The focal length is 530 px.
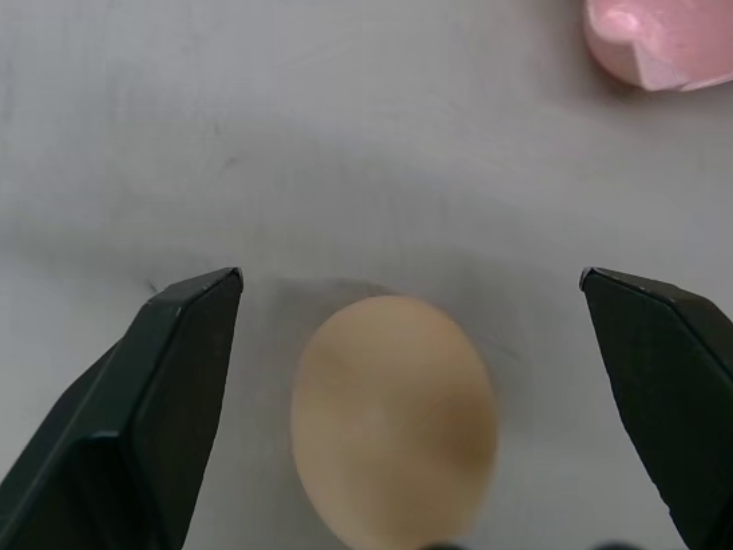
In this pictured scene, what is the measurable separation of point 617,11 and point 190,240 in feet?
0.409

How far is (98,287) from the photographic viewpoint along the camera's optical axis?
0.110m

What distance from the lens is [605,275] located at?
0.096m

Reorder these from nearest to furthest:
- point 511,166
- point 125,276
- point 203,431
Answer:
1. point 203,431
2. point 125,276
3. point 511,166

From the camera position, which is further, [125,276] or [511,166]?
[511,166]

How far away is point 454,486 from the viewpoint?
0.309ft

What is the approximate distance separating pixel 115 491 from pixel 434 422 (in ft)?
0.173

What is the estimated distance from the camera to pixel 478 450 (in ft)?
0.317

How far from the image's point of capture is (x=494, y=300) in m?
0.126

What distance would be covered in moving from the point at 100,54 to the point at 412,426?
10.6cm

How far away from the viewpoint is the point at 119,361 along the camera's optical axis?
0.066m

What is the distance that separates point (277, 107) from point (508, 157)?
0.197 ft

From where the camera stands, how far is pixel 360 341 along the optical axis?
97 millimetres

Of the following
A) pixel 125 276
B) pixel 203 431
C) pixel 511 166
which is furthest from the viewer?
pixel 511 166

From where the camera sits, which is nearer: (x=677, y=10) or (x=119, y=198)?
(x=119, y=198)

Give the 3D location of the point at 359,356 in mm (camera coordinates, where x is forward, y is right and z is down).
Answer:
(96, -1, 15)

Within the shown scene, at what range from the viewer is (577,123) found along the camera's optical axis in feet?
0.466

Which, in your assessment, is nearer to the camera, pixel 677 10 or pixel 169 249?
pixel 169 249

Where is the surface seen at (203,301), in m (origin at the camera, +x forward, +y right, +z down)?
(0.082, -0.026, 0.004)

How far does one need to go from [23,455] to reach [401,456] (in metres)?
0.057

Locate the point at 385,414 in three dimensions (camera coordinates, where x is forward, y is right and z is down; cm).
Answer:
(9.4, 0.3, 2.5)

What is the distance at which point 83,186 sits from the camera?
11.2cm

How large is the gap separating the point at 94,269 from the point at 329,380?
57 mm
